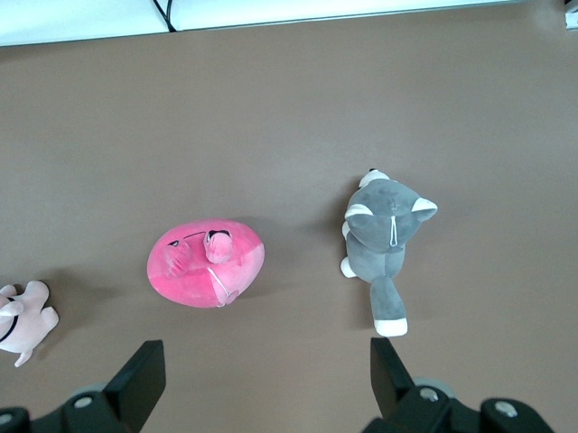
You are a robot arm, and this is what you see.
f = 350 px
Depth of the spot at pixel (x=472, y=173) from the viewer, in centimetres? Its depth is about 67.4 cm.
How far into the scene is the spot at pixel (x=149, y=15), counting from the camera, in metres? It's about 0.622 m away.
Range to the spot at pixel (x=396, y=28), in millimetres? Depth: 659 mm.
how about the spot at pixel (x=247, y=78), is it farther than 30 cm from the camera yep
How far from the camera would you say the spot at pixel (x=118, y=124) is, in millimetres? Approximately 644 mm.
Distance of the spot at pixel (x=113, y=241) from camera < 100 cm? yep
